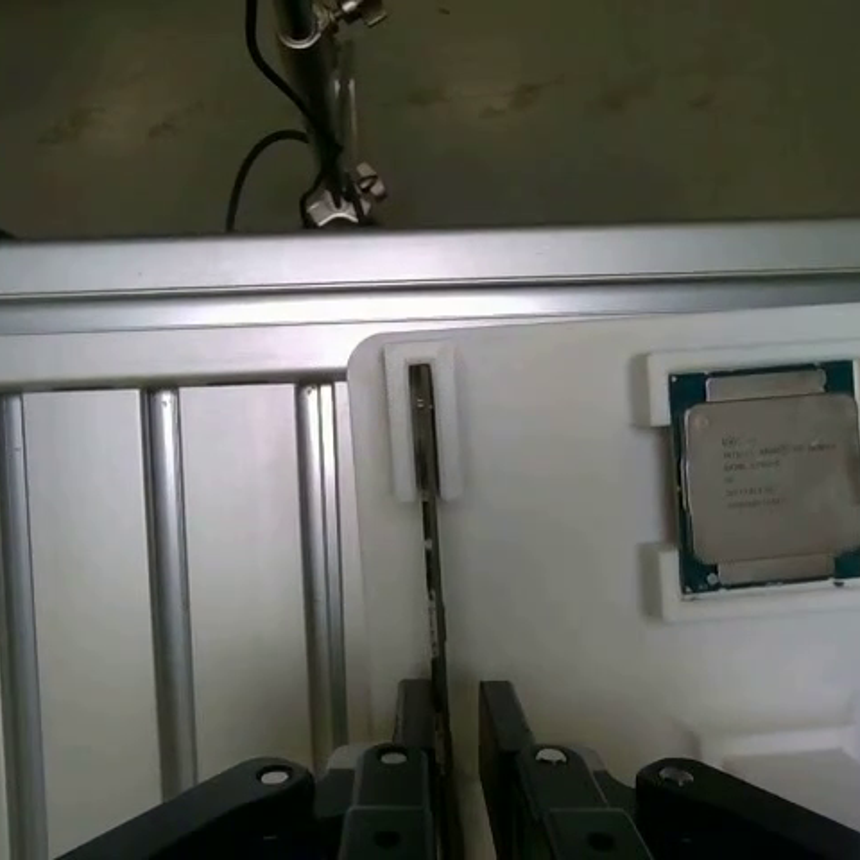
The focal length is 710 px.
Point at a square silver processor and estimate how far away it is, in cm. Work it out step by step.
Location: (774, 464)
Edge pixels: (769, 398), (778, 578)
Size in pixels = sqrt((778 - 769)^2 + (578 - 398)^2) = 180 px
True size: about 4.3 cm
Distance = focal length * true size / size in pixels = 710 * 4.3 / 180 = 17.0 cm
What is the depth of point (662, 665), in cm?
17.5
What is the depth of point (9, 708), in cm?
17.8
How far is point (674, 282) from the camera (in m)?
0.185
